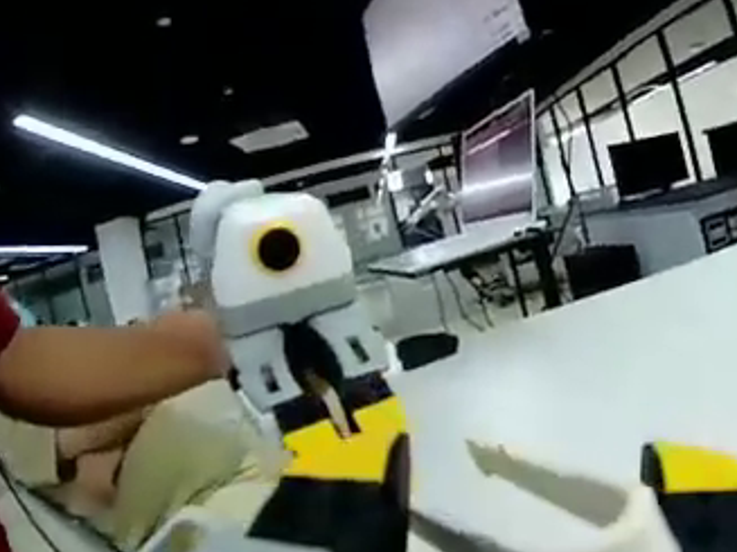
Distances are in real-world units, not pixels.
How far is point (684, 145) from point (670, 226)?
224.2 cm

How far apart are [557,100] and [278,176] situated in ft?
11.706

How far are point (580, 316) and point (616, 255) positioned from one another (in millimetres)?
2085

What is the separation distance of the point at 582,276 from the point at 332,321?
8.711ft

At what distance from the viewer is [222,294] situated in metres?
0.234

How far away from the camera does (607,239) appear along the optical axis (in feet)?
8.392

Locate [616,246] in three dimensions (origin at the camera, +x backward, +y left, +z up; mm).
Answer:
(-2398, -1385, 151)

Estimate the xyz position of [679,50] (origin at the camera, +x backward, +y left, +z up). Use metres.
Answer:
(-3.191, -2.667, 2.033)

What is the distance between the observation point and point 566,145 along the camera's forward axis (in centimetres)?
515.0

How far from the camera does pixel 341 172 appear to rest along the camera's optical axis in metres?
5.672

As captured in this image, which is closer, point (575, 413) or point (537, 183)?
point (575, 413)

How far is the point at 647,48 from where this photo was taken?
3560 millimetres

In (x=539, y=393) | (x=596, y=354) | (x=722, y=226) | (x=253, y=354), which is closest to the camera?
(x=253, y=354)

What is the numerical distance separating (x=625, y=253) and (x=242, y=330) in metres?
2.564

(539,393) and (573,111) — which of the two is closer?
(539,393)

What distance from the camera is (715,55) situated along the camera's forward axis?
279.7 centimetres

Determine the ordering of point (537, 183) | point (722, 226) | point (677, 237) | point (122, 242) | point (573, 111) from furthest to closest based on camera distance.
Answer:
1. point (122, 242)
2. point (573, 111)
3. point (677, 237)
4. point (722, 226)
5. point (537, 183)

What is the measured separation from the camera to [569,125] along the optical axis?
502.1 cm

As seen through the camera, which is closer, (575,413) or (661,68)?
(575,413)

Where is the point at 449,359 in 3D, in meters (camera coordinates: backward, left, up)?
(-0.608, -0.103, -0.110)

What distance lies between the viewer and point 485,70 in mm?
756

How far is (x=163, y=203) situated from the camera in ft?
20.803

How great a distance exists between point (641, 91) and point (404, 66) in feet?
13.252
